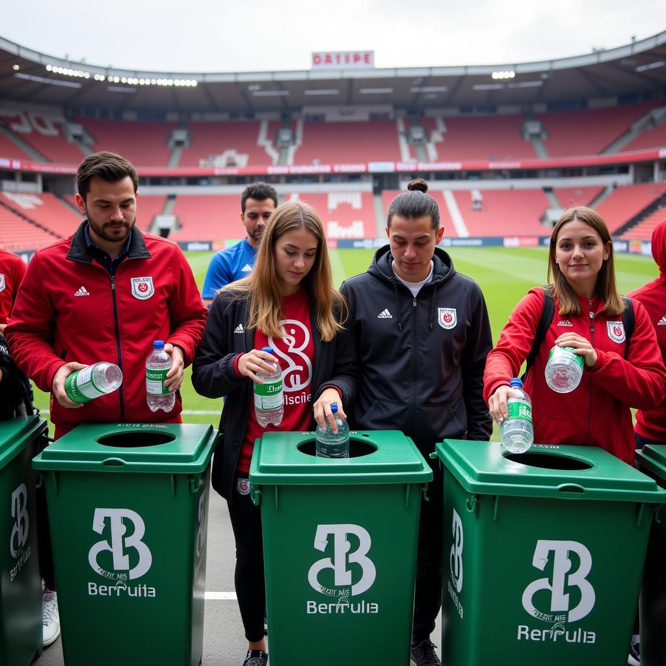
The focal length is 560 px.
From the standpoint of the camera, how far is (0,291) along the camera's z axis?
137 inches

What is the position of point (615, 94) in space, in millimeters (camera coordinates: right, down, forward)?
(18719, -15789, 37156)

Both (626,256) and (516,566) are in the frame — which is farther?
(626,256)

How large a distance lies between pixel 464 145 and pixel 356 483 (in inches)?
1572

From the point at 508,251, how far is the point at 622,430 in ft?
83.8

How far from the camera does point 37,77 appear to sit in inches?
1180

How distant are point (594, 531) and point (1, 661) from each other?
7.47 ft

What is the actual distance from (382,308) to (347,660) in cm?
141

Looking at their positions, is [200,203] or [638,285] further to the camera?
[200,203]

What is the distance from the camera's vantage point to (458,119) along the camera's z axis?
40.3m

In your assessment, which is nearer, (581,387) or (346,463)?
(346,463)

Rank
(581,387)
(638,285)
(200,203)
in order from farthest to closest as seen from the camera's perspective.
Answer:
(200,203) → (638,285) → (581,387)

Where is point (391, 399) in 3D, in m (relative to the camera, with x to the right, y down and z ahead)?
(0.25, 0.29, 2.46)

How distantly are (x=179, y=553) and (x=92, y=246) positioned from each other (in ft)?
4.49

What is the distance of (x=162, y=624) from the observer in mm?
2164

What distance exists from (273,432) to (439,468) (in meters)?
0.74

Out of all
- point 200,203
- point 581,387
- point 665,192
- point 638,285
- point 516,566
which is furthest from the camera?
point 200,203

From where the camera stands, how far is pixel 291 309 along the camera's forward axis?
8.13ft

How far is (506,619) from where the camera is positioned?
1972 mm

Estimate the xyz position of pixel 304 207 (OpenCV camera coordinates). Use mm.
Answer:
(-123, -533, 2389)

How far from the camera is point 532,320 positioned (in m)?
2.45

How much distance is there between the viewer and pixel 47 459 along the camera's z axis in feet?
6.66

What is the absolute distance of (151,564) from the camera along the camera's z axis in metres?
2.11
